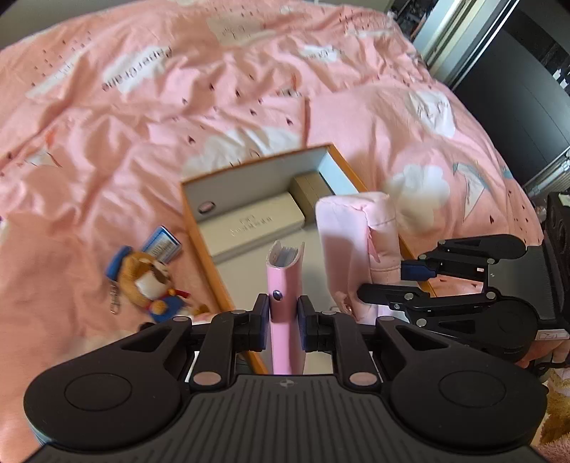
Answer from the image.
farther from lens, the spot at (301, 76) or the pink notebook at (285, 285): the spot at (301, 76)
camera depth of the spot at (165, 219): 33.4 cm
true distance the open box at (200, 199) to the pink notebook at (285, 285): 22.1 cm
